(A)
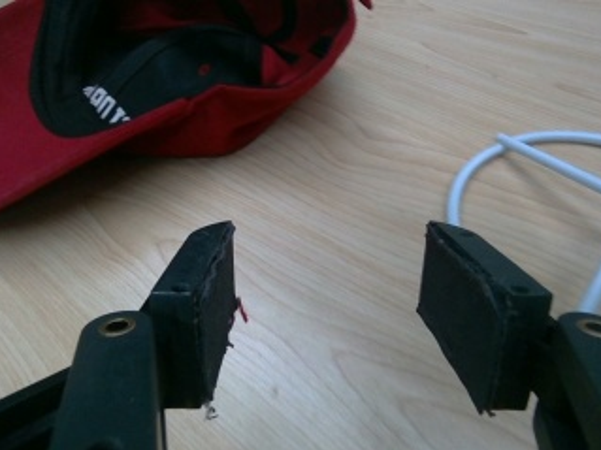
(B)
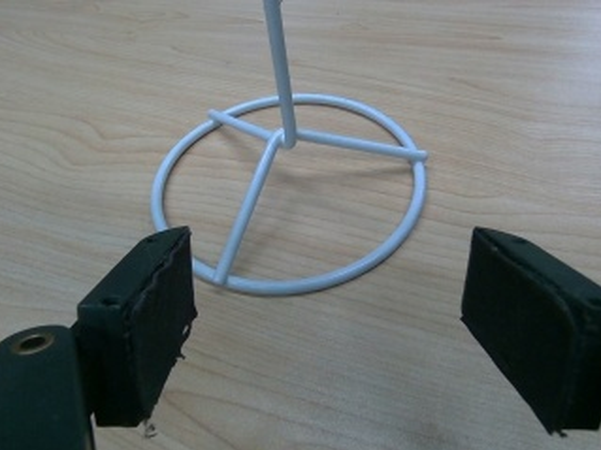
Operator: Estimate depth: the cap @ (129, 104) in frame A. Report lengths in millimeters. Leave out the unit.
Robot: 237
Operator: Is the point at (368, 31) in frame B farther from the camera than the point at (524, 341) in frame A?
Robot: Yes
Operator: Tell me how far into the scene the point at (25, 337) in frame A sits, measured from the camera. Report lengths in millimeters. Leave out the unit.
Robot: 164
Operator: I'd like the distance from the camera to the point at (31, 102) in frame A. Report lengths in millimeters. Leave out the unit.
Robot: 234
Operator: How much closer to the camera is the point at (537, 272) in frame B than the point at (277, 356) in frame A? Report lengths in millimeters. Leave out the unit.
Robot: 80
